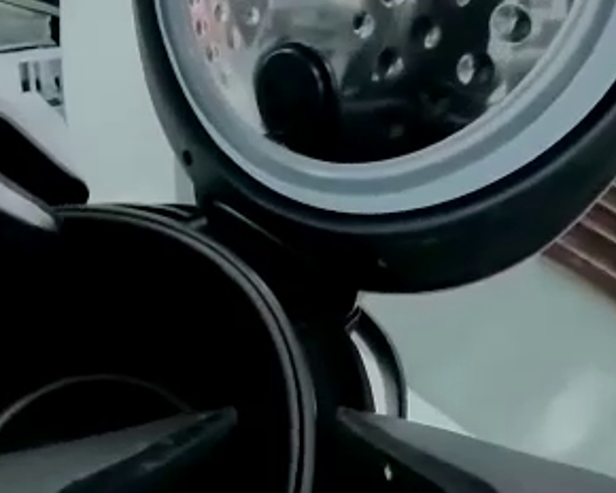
Estimate how far pixel 56,224 lies from pixel 476,77 in the physical scene.
A: 12 cm B: 19 cm
Answer: B
How far from the camera would you say pixel 336,185 is?
A: 9 cm B: 14 cm C: 4 cm D: 6 cm
Answer: B
Report the depth value at pixel 56,224.
A: 8 cm B: 22 cm C: 5 cm D: 14 cm
Answer: D
Work out how far pixel 381,200 is from the camera's viewpoint.
A: 12 cm B: 7 cm
Answer: A
Camera-to-pixel 455,113 range?
A: 10 cm B: 6 cm
Answer: A
